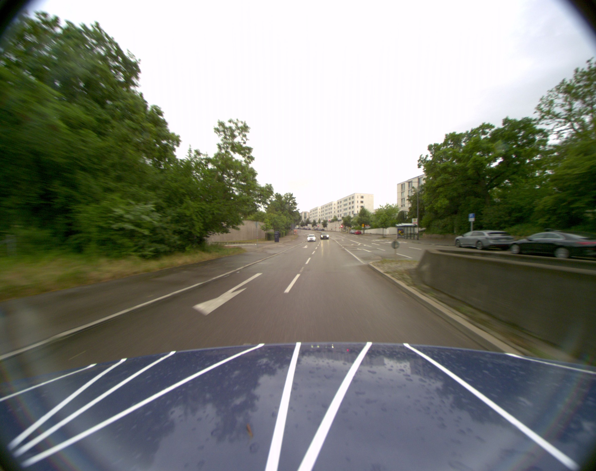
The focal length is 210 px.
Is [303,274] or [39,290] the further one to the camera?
[303,274]

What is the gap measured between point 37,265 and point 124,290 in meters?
3.28

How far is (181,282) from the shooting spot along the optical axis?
780cm

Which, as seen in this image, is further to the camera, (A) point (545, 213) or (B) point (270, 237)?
(B) point (270, 237)

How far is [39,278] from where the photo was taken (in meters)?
6.23

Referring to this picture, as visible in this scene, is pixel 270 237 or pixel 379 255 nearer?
pixel 379 255

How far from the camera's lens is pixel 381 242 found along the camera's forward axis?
32.6 m

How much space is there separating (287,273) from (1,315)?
7.87m

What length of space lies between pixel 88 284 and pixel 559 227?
3178 centimetres

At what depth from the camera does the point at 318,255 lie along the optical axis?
17.4 m

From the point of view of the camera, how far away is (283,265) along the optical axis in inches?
484

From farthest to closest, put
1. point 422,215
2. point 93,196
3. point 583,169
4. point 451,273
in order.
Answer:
point 422,215 > point 583,169 > point 93,196 > point 451,273

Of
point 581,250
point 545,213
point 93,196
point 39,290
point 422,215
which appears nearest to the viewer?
point 39,290

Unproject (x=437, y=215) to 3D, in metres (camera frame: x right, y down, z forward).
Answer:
(26.64, -4.36, 40.30)

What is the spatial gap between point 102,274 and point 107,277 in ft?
0.59

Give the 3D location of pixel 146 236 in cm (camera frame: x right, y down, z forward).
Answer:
(-720, -8, 987)

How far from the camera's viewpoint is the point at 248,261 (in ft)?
46.6

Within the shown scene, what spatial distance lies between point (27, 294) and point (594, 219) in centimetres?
2996

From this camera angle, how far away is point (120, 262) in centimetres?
888

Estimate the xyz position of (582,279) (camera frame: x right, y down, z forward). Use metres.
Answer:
(4.51, 0.66, 3.34)

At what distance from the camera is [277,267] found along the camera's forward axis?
11.5 meters

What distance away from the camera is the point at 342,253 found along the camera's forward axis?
60.2 ft

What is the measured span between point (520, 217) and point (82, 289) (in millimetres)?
35574
